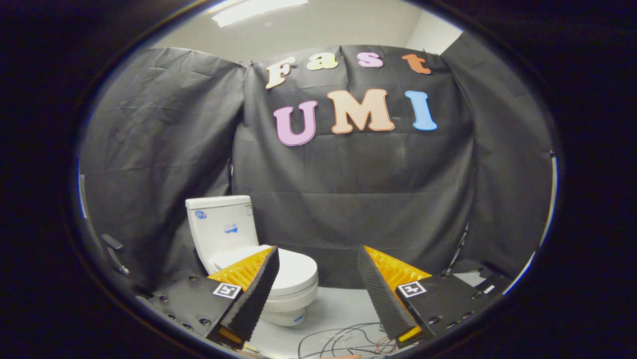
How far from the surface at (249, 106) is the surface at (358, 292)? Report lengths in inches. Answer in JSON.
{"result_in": 62.3}

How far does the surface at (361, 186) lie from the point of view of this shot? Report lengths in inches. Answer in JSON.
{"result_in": 33.4}

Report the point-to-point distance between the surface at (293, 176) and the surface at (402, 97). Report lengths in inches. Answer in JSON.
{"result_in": 33.1}

